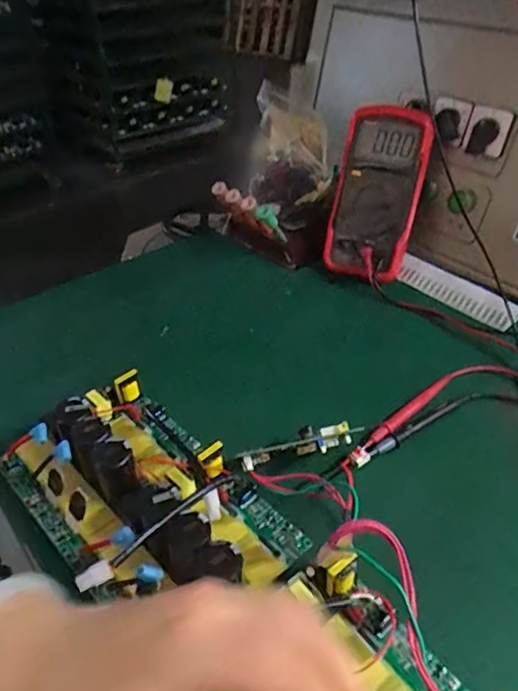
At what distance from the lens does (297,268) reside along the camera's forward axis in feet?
2.34

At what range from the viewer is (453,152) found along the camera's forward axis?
2.028ft

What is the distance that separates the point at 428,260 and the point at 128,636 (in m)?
0.58

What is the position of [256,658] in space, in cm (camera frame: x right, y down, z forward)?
(-0.1, 11.2, 19.4)

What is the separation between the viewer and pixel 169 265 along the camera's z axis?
2.475 ft

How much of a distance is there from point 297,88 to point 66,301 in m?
0.42

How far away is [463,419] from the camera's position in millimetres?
495

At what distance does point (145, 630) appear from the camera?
0.21 meters

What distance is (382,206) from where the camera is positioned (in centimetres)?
64.4

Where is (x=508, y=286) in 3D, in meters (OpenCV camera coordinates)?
(0.279, -0.066, 0.606)

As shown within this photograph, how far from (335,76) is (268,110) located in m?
0.15

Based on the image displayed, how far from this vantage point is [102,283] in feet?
2.29

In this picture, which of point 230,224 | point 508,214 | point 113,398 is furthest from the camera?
point 230,224

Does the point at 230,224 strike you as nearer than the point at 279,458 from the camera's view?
No

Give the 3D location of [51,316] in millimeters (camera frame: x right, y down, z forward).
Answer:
(-256, -35, 667)

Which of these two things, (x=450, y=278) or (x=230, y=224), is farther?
(x=230, y=224)

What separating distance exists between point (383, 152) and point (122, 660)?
1.877 feet

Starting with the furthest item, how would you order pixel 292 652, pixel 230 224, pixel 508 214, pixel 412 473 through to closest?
pixel 230 224 → pixel 508 214 → pixel 412 473 → pixel 292 652

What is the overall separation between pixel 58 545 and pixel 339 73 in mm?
651

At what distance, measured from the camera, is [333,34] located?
68.8 centimetres

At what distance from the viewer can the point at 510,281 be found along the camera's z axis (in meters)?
0.61

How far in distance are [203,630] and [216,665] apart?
1.2cm

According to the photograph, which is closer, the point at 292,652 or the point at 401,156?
the point at 292,652
